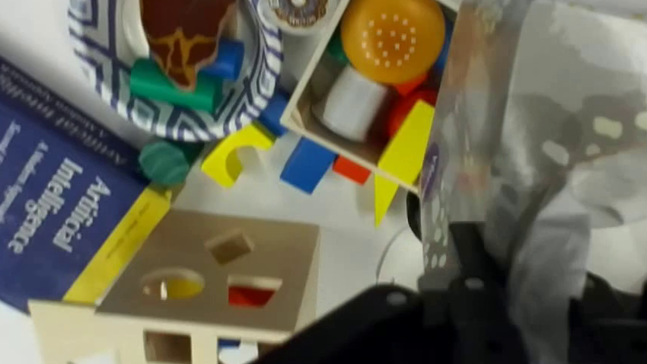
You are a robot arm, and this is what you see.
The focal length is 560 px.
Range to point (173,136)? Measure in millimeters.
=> 435 millimeters
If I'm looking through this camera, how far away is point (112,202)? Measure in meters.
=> 0.47 meters
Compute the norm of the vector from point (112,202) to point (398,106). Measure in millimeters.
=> 242 millimeters
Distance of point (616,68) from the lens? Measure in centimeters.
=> 12 centimeters
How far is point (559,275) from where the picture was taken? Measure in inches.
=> 5 inches
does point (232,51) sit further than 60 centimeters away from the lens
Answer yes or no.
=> no
